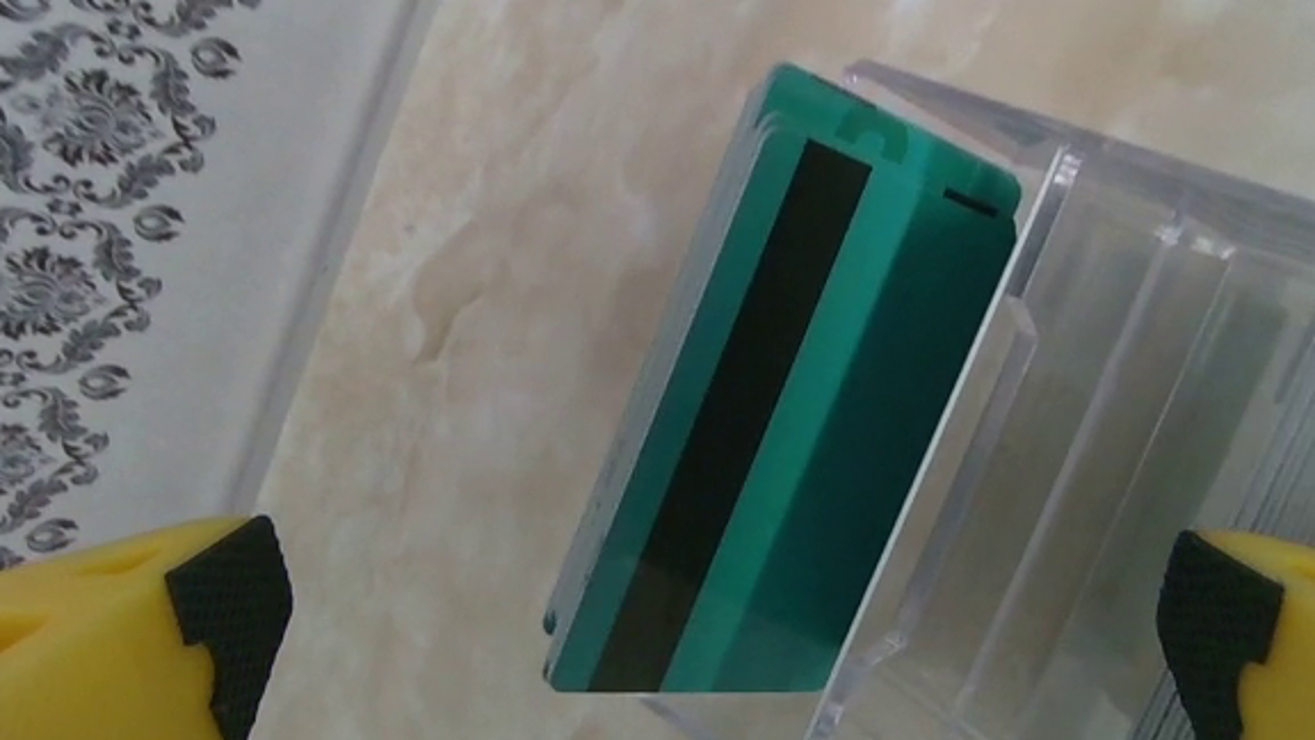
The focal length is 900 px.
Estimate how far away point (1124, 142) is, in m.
0.17
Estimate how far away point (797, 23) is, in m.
0.21
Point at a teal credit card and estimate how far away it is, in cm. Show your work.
Pixel: (854, 240)
Opposite edges: (670, 689), (903, 119)
Apparent size = √((903 − 670)² + (689 − 119)²) = 616 px
Actual size ≈ 9.1 cm
Depth = focal length × actual size / apparent size = 900 × 9.1 / 616 = 13.3 cm
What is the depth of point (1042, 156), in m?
0.17
